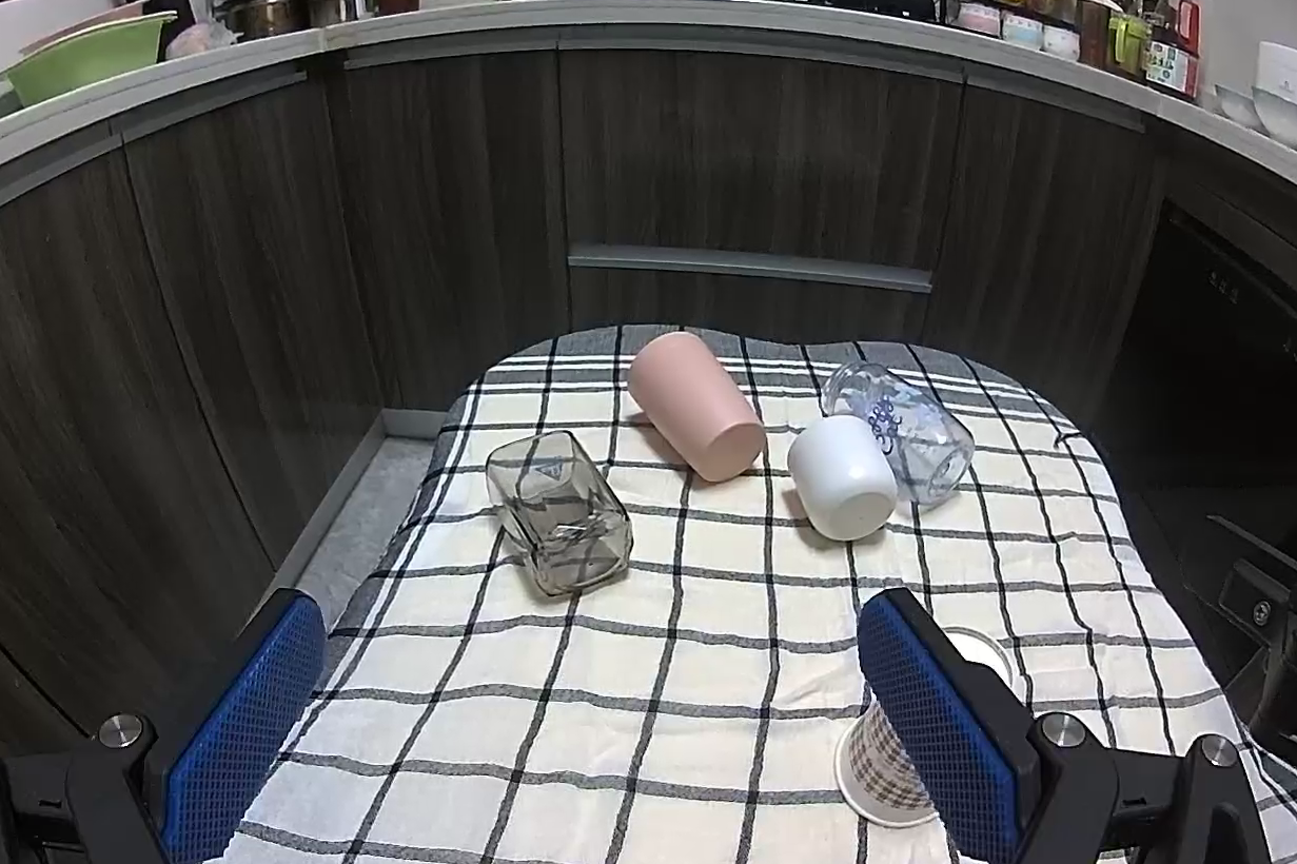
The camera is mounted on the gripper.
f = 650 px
<question>The pink cup located at (689, 396) — how long is it in mm? Format: JSON</question>
<answer>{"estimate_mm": 123}</answer>
<question>What is the depth value of the white cup located at (847, 487) in mm? Format: JSON</question>
<answer>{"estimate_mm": 392}</answer>
<question>How wide is the pink cup located at (689, 396) where the fingers would close on it in mm? Format: JSON</question>
<answer>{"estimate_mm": 67}</answer>
